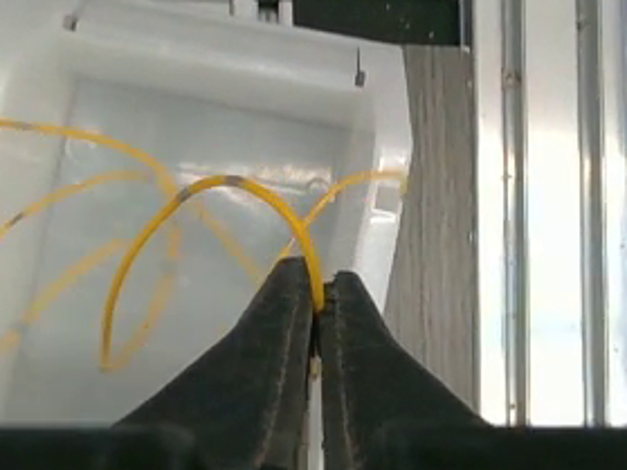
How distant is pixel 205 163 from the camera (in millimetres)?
313

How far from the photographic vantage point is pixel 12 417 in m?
0.303

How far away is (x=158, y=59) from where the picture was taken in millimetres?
278

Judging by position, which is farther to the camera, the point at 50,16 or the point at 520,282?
the point at 520,282

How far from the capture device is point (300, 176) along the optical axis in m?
0.316

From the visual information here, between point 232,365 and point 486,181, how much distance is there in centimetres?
23.5

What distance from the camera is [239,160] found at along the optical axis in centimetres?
31.4

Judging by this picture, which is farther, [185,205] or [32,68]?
[185,205]

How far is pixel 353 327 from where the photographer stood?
0.375 feet

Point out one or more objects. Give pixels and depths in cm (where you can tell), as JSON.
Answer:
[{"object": "yellow cable", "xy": [216, 181]}, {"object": "white divided tray", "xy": [387, 129], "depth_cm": 24.8}]

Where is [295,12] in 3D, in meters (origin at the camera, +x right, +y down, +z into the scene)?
(-0.007, -0.089, 0.349)

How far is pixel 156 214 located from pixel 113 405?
67 mm

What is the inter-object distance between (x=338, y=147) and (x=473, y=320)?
0.079 m

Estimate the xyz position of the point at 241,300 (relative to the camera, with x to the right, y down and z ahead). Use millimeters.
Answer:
(-25, 23, 313)

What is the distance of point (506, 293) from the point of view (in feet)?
1.052

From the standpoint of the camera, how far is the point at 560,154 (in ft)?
1.061

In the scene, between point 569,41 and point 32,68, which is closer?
point 32,68

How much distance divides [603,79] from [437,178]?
7.4 cm
